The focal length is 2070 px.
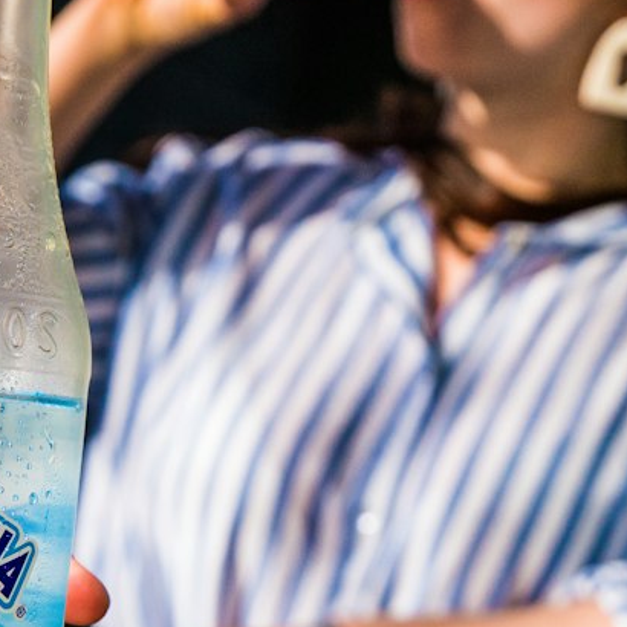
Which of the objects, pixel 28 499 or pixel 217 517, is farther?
pixel 217 517

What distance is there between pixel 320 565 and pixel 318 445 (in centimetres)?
11

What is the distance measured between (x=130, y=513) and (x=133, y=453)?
0.07m

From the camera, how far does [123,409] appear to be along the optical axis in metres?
2.18

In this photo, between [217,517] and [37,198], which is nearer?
[37,198]

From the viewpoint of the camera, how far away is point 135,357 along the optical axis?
218cm

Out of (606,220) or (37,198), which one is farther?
(606,220)

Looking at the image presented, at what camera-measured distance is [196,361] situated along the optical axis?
6.90 feet

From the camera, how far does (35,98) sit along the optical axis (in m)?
0.83

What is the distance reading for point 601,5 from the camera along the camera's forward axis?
2170mm

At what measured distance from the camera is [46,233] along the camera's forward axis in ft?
2.80

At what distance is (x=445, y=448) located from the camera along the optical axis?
6.44 feet

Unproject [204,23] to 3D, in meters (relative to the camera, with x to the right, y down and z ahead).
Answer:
(-0.11, -0.30, 2.10)

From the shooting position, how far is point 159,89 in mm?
5148

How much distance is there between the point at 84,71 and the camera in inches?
84.5

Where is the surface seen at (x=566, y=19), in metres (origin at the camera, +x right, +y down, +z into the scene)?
(0.26, -0.30, 2.11)

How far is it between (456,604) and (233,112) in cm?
379

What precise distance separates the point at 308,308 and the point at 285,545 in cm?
26

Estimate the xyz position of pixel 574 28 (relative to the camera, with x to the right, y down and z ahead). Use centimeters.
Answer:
(26, -29, 212)

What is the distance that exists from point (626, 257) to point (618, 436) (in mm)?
202

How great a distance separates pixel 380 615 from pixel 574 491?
0.73ft
